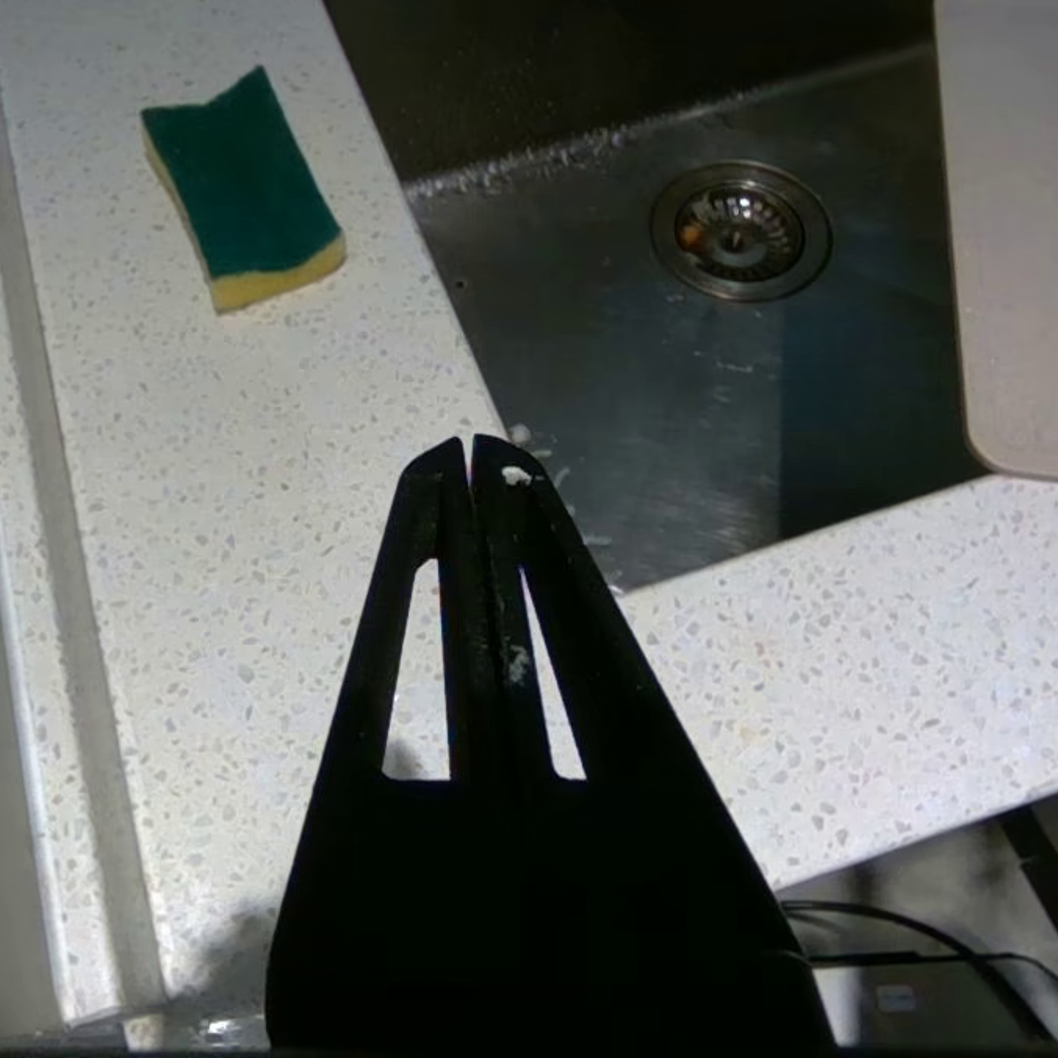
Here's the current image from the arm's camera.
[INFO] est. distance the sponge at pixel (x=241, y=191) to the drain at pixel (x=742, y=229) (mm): 407
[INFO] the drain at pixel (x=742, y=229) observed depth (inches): 26.3
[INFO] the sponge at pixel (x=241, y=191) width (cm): 5.4
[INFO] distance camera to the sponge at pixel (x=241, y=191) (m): 0.390
